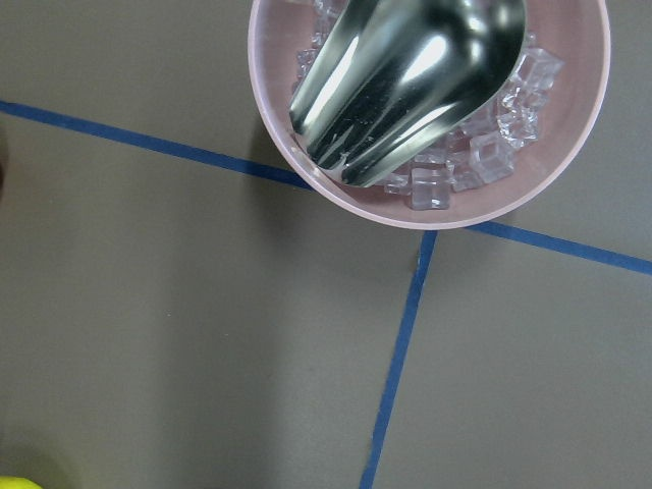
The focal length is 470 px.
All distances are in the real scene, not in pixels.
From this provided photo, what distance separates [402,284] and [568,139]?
15.0cm

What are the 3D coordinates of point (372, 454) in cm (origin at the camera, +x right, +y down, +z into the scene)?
(3.5, 16.4, 36.3)

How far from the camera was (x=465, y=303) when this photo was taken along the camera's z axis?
1.176 ft

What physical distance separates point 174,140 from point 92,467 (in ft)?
0.86

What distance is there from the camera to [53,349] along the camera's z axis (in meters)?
0.36

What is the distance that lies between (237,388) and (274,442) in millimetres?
51

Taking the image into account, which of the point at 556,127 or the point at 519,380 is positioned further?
the point at 519,380

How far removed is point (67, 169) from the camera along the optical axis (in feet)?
1.17

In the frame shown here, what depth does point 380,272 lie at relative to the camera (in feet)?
1.18

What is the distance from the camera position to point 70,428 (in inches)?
14.34

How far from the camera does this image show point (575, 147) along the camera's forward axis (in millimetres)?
265

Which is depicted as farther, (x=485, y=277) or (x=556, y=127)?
(x=485, y=277)

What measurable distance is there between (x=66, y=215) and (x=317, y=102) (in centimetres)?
21.6

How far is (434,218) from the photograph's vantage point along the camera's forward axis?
0.28 metres

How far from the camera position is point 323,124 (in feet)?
0.95

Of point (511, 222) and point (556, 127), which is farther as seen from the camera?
point (511, 222)

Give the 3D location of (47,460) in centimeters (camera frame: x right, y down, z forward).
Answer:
(-21.8, 17.0, 36.5)

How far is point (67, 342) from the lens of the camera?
362 mm

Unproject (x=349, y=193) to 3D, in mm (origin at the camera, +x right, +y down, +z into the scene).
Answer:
(14, -32, 301)

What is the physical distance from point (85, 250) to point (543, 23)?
36.0 centimetres

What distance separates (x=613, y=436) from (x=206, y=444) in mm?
315
